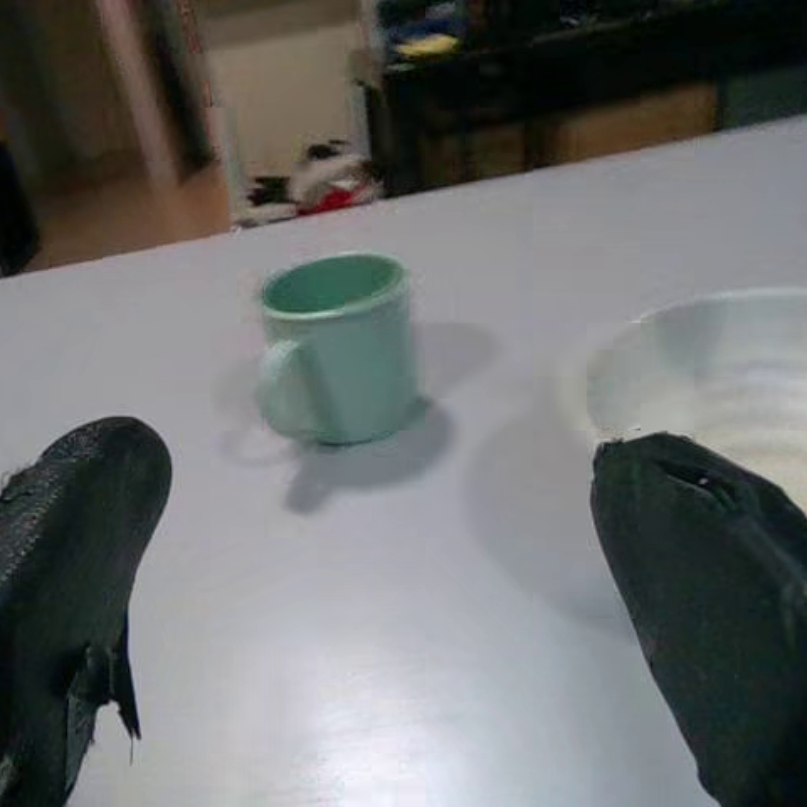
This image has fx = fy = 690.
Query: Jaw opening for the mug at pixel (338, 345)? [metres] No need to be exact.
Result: 0.08m
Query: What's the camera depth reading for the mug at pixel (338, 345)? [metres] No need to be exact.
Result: 0.32m
